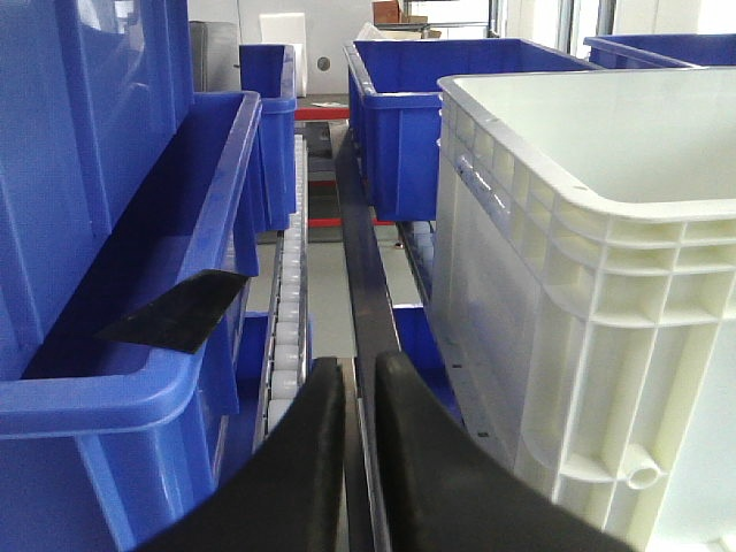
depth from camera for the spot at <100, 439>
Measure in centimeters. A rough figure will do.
~20 cm

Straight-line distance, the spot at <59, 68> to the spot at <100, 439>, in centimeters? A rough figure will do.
~17 cm

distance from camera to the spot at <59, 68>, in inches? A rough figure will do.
~10 in

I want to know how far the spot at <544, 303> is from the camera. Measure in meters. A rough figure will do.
~0.26 m

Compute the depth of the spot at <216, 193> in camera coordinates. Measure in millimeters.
~354 mm

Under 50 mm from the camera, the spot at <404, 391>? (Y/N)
N

